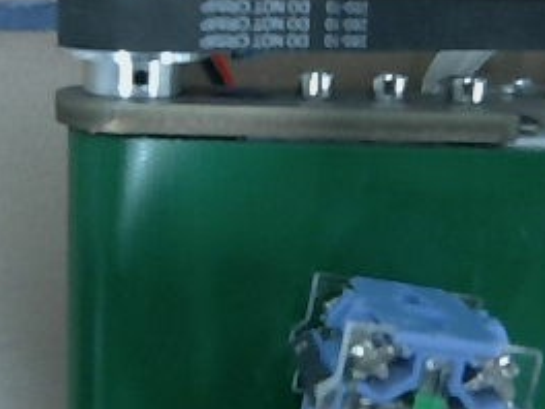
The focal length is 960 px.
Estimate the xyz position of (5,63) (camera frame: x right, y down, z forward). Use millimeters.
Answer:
(-65, -34, 228)

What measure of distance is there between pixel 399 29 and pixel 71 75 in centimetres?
9.0

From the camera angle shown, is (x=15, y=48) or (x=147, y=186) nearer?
(x=147, y=186)

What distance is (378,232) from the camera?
0.176 meters

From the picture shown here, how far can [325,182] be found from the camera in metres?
0.172

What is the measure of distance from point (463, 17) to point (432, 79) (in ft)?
0.069

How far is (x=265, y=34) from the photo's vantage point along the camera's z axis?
0.167m

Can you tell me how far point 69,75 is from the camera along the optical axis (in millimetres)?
231

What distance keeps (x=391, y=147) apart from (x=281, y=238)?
2.6 cm

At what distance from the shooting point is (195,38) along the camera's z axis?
16.1 centimetres

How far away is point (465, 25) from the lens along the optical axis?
0.184 metres

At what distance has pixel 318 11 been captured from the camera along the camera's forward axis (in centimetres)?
17.1

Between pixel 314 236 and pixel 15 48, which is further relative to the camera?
pixel 15 48

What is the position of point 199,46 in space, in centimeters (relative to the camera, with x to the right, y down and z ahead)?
(-1.3, -2.7, 16.2)

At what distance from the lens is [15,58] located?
0.228 meters

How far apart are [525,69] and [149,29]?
0.108 m

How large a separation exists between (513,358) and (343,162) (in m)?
0.050

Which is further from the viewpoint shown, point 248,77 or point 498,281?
point 248,77

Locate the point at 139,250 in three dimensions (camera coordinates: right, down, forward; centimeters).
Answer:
(-2.4, 0.8, 17.1)

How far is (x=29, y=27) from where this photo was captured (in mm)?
226
